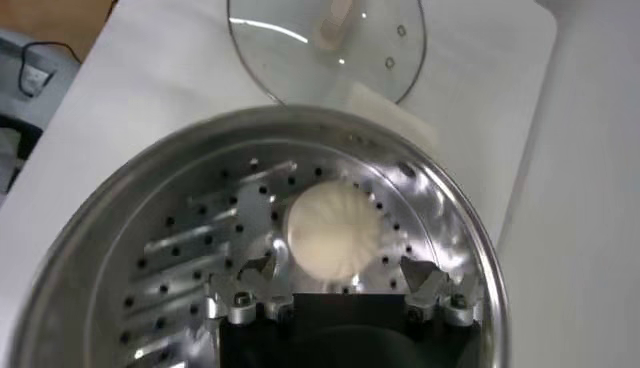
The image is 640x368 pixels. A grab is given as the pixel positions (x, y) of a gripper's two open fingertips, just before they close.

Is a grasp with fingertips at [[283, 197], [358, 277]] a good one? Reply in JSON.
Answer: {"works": true}

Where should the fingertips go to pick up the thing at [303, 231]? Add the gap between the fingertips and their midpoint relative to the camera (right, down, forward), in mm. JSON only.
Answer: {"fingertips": [[296, 185], [357, 277]], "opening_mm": 89, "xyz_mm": [3, 37, 262]}

